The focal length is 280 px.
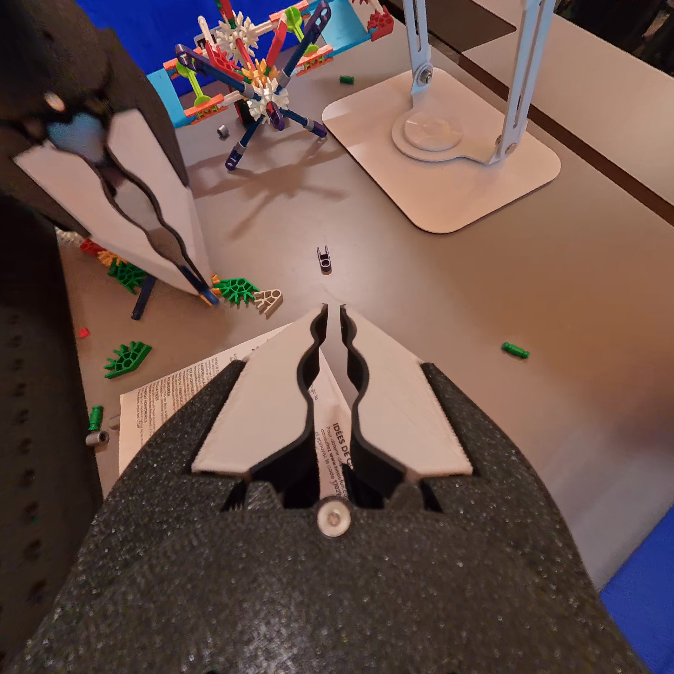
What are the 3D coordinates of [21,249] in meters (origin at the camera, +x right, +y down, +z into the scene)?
(-0.285, -0.079, 0.256)

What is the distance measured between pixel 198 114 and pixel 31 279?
20.6 cm

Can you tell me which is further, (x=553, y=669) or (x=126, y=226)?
(x=126, y=226)

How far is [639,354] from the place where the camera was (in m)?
0.207

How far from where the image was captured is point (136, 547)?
0.051 m

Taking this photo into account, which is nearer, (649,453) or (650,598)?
(650,598)

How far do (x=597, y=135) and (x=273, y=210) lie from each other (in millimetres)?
343

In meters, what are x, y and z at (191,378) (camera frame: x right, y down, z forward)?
(-0.106, 0.030, 0.206)

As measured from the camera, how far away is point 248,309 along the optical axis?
240 mm

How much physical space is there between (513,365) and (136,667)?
0.767ft

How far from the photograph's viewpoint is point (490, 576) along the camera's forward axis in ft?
0.146

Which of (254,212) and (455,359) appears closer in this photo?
(455,359)

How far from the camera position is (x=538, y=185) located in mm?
269

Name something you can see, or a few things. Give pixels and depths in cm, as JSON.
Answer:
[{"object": "green connector", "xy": [237, 290], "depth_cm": 24.0}, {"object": "booklet", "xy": [160, 394], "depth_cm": 20.2}, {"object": "purple clip", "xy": [324, 259], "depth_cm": 24.8}, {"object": "colourful built model", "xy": [255, 73], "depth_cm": 24.6}, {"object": "tan connector", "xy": [270, 297], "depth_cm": 23.7}, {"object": "loose blue rod", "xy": [144, 297], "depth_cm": 24.4}]

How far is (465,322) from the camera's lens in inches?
8.83

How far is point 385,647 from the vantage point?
1.50 inches

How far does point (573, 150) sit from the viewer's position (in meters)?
0.288

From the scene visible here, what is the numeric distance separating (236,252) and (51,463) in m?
0.202
